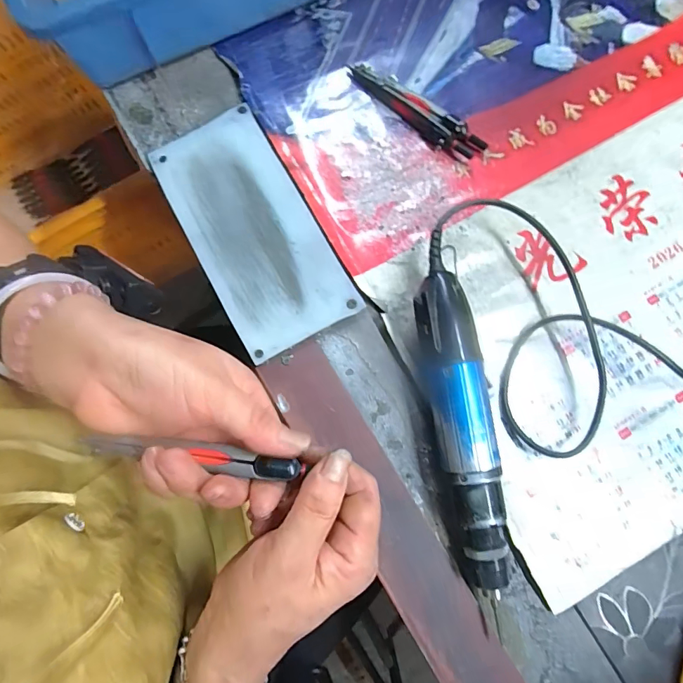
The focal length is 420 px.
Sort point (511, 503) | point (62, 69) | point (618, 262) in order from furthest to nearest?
1. point (62, 69)
2. point (618, 262)
3. point (511, 503)

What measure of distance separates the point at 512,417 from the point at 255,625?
0.217 meters

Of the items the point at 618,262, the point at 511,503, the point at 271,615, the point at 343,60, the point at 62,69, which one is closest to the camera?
the point at 271,615

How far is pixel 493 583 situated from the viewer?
271 mm

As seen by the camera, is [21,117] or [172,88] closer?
[172,88]

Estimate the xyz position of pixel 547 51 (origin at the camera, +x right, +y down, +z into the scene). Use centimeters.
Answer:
(18.2, -25.5, 37.4)

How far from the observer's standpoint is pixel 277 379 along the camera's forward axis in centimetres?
31.8

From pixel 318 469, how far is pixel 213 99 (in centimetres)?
32.7

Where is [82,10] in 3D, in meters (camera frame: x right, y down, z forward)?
(-0.177, -0.225, 0.289)

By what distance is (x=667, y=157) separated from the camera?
35.4 centimetres

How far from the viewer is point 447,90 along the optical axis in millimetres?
367

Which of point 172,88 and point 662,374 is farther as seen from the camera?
point 172,88

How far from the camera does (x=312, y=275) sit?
1.066 ft

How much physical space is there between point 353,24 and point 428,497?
16.00 inches

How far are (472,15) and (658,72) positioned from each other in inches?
6.66

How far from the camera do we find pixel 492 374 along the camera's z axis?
12.63 inches

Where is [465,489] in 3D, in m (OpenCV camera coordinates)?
(0.081, 0.096, 0.276)

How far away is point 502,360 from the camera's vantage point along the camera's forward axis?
323mm

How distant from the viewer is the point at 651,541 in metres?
0.299

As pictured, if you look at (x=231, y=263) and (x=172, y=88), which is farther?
(x=172, y=88)

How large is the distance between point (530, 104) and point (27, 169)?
2.801 ft

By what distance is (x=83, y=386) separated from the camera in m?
0.207

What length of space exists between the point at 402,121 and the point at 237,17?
0.538 feet
